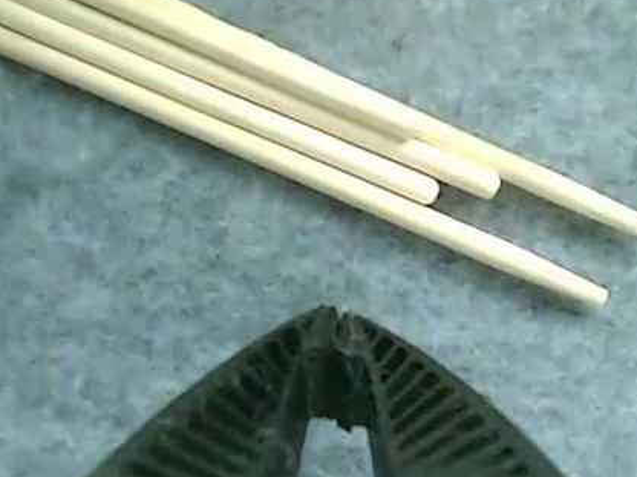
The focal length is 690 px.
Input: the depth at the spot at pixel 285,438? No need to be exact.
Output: 10 cm
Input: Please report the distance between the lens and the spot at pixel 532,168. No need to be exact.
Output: 14 cm
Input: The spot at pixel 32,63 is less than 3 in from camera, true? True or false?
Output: false
